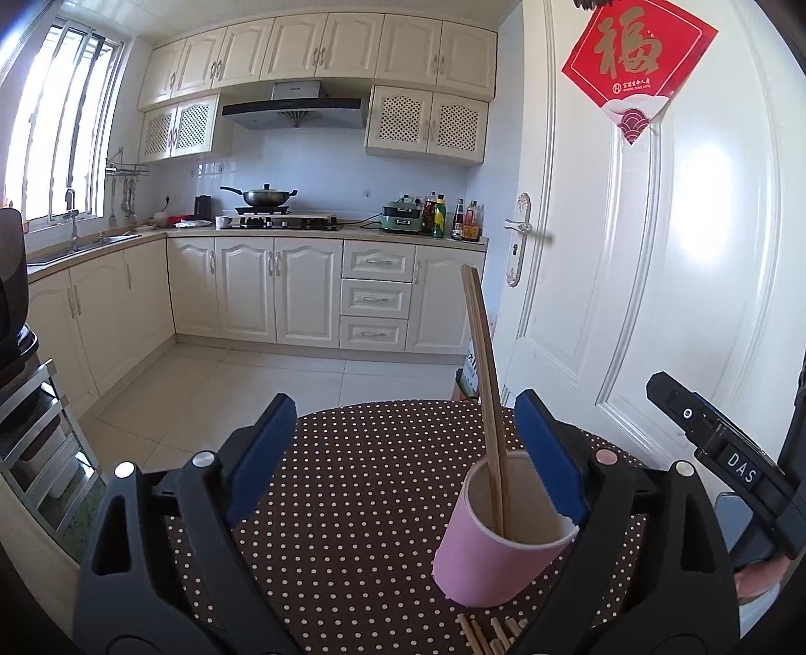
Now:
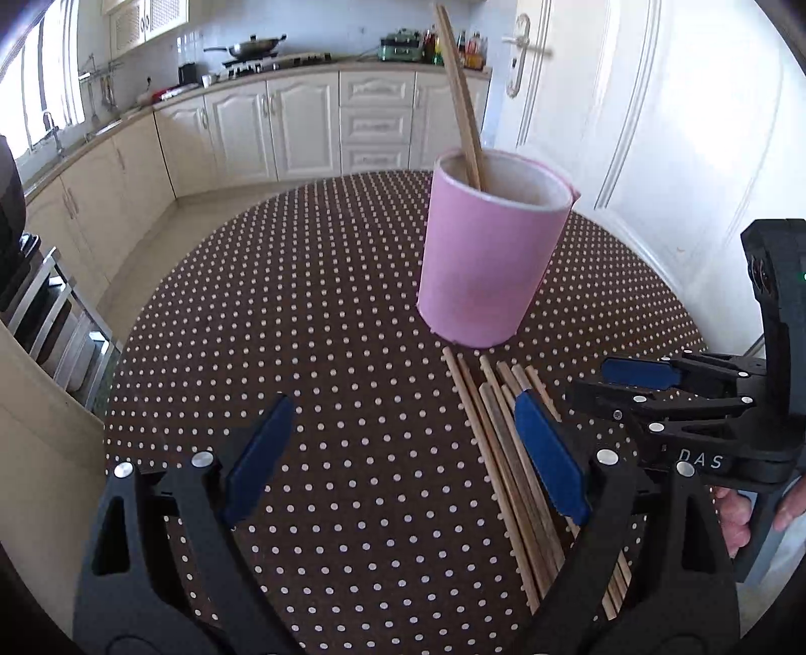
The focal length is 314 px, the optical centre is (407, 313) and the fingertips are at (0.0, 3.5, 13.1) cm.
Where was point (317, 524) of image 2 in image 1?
out of view
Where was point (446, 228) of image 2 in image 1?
[471, 551]
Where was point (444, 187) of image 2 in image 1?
[472, 527]
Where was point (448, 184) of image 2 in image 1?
[477, 527]
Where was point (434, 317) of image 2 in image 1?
[450, 588]
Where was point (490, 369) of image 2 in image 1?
[499, 626]
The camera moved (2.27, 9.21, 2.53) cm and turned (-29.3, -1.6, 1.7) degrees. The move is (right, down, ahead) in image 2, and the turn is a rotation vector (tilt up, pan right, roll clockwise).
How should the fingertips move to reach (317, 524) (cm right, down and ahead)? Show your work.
Same point in image 1: out of view, so can't triangulate
Depth ≈ 12.5 cm
Right of the camera ≈ -4.5 cm
Down from the camera ≈ 10.5 cm
Offset = (right, down, depth) − fingertips = (-4.5, 10.5, 12.5) − (0.0, 3.5, 13.1) = (-4.5, 7.0, -0.6) cm
Would closing now pinch that exact spot? no
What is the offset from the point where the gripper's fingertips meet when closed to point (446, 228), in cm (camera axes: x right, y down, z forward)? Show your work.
Same point in image 1: (471, 551)
Lens distortion: too large to triangulate
Depth ≈ 15.4 cm
Right of the camera ≈ 2.0 cm
Down from the camera ≈ -4.3 cm
Offset = (right, down, depth) − fingertips = (2.0, -4.3, 15.4) − (0.0, 3.5, 13.1) = (2.0, -7.8, 2.3) cm
Would closing now pinch that exact spot? no
